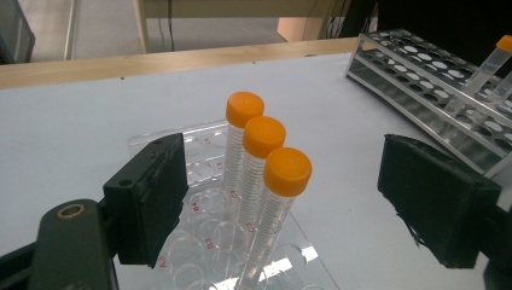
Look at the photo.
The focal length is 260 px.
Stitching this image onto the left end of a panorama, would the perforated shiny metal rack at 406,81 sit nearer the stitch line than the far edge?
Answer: yes
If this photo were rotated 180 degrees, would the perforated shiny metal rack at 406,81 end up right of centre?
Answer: no
